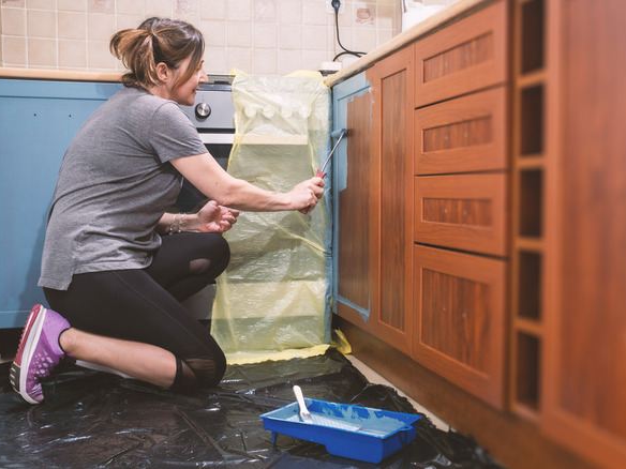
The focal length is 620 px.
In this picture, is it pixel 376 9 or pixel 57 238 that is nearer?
pixel 57 238

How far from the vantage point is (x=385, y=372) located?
70.0 inches

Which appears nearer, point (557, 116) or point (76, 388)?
point (557, 116)

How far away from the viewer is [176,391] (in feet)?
5.50

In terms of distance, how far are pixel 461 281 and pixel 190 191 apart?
1.13 metres

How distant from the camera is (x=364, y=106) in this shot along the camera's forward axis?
5.87ft

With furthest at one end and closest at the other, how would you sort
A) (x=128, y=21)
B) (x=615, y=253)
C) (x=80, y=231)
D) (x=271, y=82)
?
(x=128, y=21) → (x=271, y=82) → (x=80, y=231) → (x=615, y=253)

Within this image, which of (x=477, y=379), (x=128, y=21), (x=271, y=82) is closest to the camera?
(x=477, y=379)

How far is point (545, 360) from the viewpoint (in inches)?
35.7

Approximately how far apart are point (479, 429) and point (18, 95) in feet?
5.54

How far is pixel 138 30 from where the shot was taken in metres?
1.64

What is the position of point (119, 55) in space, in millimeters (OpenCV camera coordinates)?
(-540, -502, 1741)

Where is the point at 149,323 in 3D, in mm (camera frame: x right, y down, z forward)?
(-424, 233, 1618)

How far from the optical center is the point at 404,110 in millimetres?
1519

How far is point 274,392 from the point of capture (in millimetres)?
1663

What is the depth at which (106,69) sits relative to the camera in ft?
8.43

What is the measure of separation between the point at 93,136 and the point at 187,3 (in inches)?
48.9

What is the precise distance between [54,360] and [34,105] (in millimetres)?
867

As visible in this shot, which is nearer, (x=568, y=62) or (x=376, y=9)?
(x=568, y=62)

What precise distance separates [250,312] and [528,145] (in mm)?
1244

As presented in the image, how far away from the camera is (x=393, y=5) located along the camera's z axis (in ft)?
9.18

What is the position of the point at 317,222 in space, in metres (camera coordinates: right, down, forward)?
(0.02, -0.04, 2.09)

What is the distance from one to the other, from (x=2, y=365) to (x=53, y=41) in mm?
1330
